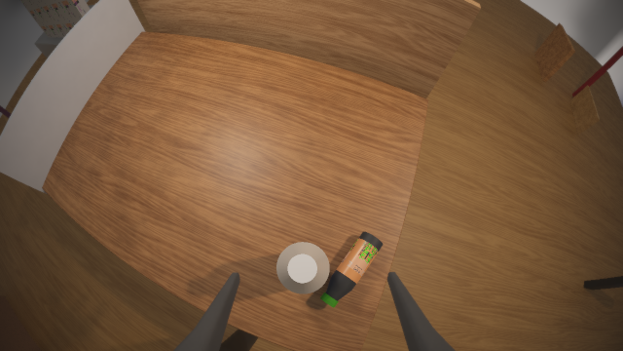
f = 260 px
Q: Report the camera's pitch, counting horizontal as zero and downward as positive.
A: approximately 70°
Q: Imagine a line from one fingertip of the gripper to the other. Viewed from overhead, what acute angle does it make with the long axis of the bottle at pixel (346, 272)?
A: approximately 53°
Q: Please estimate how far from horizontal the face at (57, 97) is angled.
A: approximately 90°
